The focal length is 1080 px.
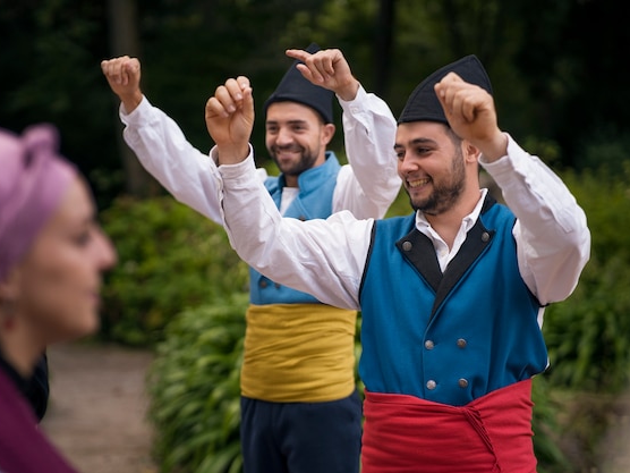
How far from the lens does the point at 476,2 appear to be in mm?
20690

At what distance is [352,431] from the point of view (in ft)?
13.9

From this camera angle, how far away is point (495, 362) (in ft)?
10.0

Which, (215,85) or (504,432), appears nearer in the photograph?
(504,432)

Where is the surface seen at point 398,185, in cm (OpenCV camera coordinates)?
(30, -18, 393)

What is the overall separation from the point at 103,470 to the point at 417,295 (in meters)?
4.13

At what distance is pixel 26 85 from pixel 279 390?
38.4ft

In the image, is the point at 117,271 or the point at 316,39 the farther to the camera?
the point at 316,39

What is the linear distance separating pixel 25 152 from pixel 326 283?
1.58 meters

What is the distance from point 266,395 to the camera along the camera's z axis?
13.9 feet

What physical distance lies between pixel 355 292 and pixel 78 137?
12842 millimetres

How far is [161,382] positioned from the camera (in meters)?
6.73

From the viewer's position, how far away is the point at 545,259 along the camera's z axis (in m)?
2.85

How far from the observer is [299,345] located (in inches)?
164

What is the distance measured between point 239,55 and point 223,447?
10.7 metres

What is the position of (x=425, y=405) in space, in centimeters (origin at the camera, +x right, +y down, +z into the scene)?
(31, 47, 305)

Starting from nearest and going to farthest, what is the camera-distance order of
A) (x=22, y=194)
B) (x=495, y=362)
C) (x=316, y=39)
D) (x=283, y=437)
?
(x=22, y=194), (x=495, y=362), (x=283, y=437), (x=316, y=39)

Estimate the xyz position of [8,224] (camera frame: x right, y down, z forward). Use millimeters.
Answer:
(-479, -19, 1696)

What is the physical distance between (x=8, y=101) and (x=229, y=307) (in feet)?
33.2

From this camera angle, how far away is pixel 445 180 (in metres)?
3.16

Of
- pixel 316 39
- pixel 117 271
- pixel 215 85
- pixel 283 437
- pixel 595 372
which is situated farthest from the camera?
pixel 316 39

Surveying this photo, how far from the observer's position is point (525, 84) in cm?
1739

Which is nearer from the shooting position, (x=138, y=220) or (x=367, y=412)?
(x=367, y=412)
